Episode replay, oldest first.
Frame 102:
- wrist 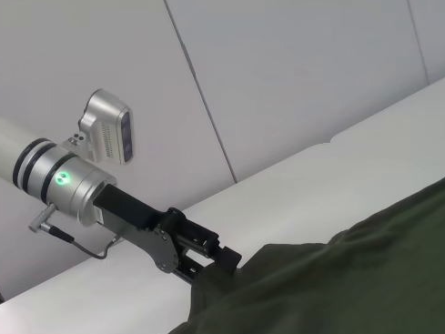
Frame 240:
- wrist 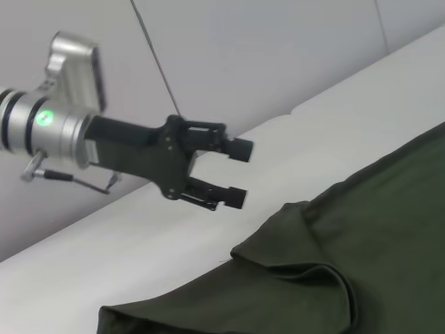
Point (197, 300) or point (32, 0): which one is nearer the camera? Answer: Point (197, 300)
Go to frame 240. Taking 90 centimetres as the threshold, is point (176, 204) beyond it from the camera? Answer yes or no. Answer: No
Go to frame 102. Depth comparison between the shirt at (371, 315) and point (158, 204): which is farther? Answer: Point (158, 204)
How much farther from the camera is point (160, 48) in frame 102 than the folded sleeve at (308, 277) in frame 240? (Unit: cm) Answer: 35.1 centimetres
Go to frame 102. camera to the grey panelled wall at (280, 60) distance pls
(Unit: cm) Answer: About 86.3 centimetres
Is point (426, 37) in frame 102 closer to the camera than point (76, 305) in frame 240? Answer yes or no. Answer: No
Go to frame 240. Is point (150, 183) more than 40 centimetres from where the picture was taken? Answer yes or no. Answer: Yes
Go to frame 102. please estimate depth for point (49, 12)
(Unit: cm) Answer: About 73.5 centimetres
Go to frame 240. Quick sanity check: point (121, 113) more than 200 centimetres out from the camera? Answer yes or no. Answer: No
